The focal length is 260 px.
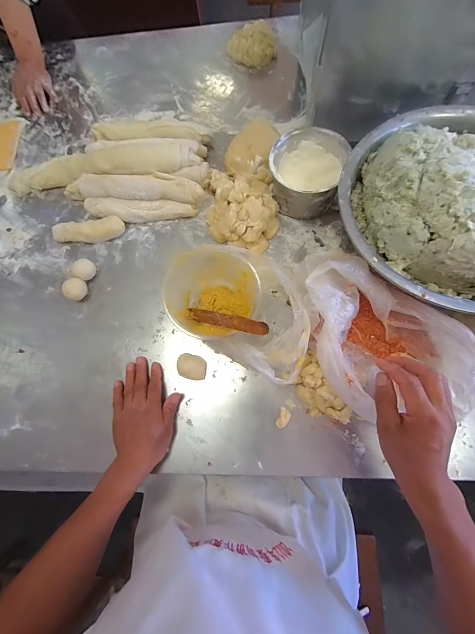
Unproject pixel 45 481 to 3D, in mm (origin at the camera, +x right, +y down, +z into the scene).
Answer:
(-902, 776, 1215)

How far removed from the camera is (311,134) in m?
0.502

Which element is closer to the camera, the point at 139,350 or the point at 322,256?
the point at 322,256

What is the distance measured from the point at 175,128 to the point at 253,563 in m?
0.847

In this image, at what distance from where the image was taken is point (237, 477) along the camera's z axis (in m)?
0.497

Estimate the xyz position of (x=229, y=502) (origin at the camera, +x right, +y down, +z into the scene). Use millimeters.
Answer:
(-14, 340, 475)

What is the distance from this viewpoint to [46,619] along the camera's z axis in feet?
1.035

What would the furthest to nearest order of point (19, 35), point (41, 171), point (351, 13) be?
point (19, 35), point (41, 171), point (351, 13)

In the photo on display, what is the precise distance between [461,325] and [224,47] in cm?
89.8

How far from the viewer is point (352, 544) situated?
462mm

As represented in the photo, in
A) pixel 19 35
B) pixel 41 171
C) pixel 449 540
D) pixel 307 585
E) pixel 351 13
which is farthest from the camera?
pixel 19 35

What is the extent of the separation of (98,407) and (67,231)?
382mm

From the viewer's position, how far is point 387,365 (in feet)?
1.082

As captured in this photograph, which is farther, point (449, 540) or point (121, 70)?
point (121, 70)

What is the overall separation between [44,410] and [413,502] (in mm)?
607

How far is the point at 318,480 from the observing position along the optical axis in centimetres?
51.0

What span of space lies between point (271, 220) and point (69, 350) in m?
0.488

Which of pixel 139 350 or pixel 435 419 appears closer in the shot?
pixel 435 419

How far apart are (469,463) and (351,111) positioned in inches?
26.49

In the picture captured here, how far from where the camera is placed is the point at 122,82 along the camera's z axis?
735mm

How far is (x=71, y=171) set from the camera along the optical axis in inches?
24.44

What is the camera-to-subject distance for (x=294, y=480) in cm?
50.1

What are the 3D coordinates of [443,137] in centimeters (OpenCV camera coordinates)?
(33.2, -28.9, 41.7)
